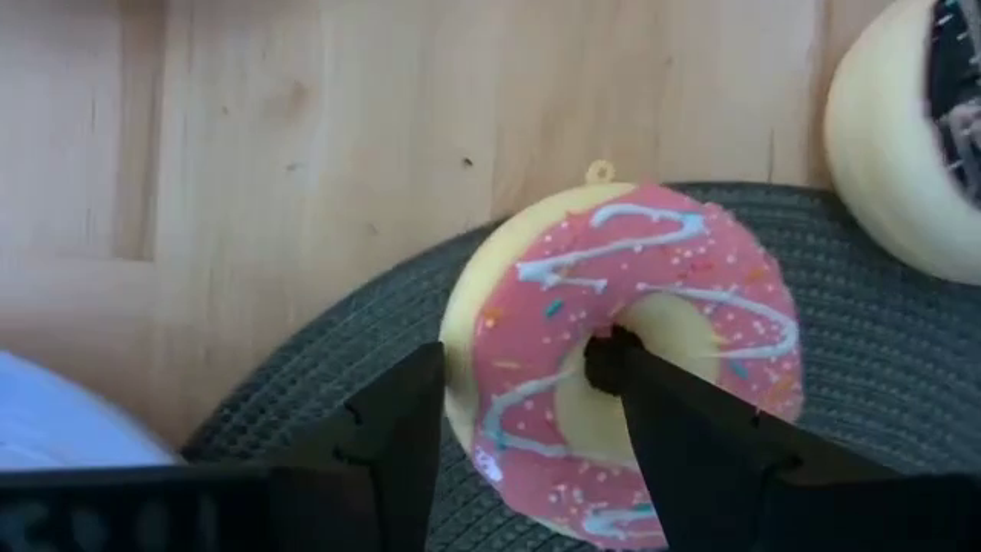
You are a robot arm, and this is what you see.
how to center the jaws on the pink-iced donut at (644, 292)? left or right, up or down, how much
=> 2.2 centimetres to the right, then 1.7 centimetres up
